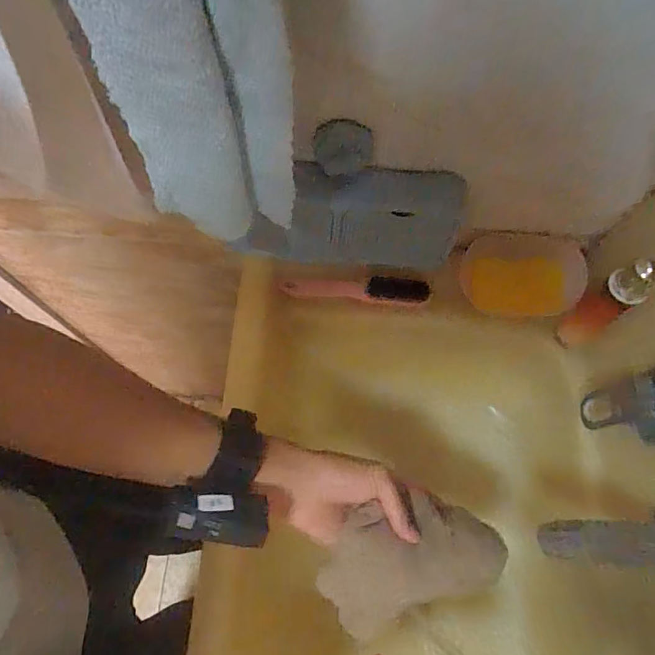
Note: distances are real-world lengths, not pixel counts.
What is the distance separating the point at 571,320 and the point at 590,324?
20 millimetres

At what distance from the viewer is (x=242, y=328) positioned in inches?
23.14

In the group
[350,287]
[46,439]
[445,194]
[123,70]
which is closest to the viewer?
[123,70]

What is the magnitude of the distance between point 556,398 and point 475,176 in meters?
0.30

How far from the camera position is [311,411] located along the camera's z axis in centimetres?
65.4

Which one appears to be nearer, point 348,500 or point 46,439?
point 46,439

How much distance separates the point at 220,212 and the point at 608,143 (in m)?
0.35

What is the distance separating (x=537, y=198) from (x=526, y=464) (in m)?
0.34

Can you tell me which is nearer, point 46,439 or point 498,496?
point 46,439

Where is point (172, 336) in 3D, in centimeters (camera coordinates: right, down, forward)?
(-29.2, 1.7, 91.9)

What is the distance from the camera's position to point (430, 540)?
417 millimetres

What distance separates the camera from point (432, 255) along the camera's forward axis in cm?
55.2

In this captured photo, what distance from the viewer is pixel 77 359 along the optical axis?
1.134 feet

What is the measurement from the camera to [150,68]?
291 millimetres

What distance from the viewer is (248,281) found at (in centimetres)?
56.4

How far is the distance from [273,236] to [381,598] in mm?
360

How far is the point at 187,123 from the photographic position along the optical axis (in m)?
0.34

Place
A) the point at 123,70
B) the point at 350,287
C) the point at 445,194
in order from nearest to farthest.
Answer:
the point at 123,70, the point at 445,194, the point at 350,287

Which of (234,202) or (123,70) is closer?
(123,70)

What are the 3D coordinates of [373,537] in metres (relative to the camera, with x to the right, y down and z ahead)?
(0.038, 0.175, 0.405)

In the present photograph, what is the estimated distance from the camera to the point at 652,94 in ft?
1.30

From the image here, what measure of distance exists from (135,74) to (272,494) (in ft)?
1.01

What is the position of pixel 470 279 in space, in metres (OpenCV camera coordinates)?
(0.169, -0.056, 0.579)
